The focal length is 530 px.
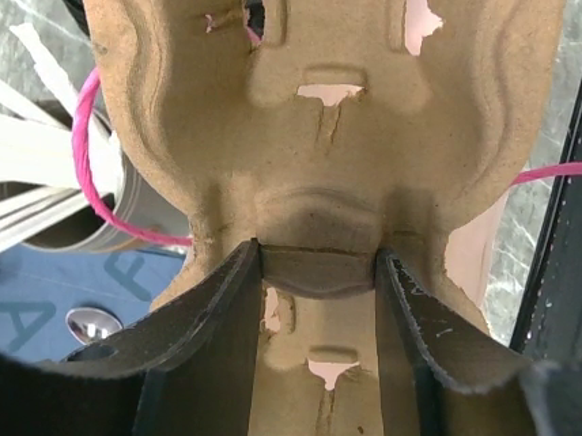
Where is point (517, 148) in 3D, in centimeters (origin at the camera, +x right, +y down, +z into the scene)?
(5.4, -1.7, 12.2)

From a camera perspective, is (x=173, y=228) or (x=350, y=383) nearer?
(x=350, y=383)

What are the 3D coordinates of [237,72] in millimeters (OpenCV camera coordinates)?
(-16, -44, 162)

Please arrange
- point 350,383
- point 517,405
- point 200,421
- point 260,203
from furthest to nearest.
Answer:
point 350,383
point 260,203
point 200,421
point 517,405

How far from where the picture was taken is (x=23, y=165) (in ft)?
1.27

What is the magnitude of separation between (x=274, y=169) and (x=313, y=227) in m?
0.02

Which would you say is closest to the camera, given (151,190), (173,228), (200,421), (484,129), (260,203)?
(200,421)

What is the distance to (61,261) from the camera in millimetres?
534

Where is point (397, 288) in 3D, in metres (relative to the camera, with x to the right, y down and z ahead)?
(0.022, 0.014, 0.108)

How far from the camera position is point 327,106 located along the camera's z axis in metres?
0.16

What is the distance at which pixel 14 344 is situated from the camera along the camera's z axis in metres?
0.54

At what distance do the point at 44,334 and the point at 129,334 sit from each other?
499 mm

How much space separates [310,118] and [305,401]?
10.9cm

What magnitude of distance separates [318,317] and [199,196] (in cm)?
7.9

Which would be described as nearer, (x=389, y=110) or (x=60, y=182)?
(x=389, y=110)

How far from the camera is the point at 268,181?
145mm

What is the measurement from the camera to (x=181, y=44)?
135 millimetres

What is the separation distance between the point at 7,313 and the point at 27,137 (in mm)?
235

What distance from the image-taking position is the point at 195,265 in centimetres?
15.3

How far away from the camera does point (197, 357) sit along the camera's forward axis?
0.08 meters

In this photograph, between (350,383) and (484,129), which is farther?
(350,383)

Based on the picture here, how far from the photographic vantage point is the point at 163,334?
0.287ft

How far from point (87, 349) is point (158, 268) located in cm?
44.6
